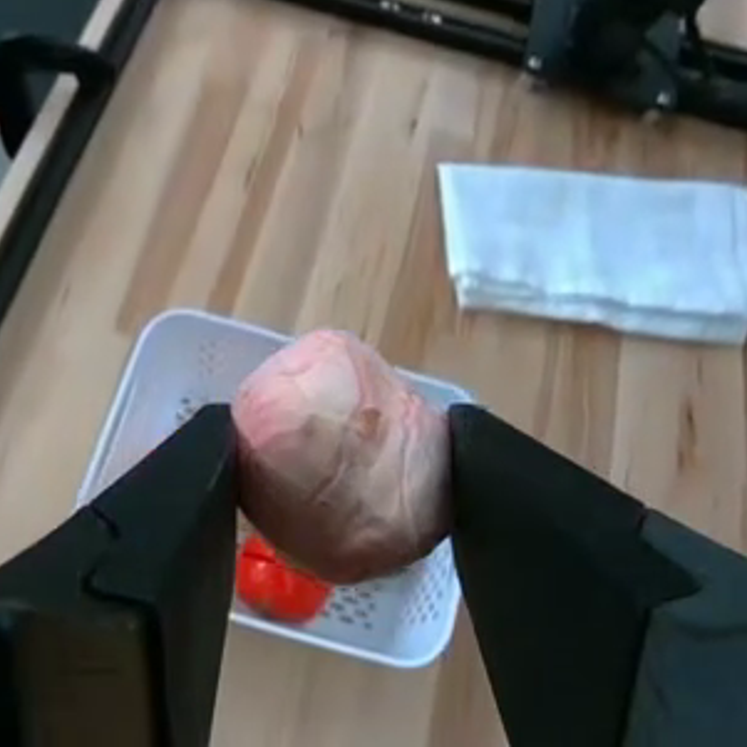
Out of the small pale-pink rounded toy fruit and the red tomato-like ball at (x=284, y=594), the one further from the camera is the red tomato-like ball.
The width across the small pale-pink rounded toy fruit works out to 3.1 cm.
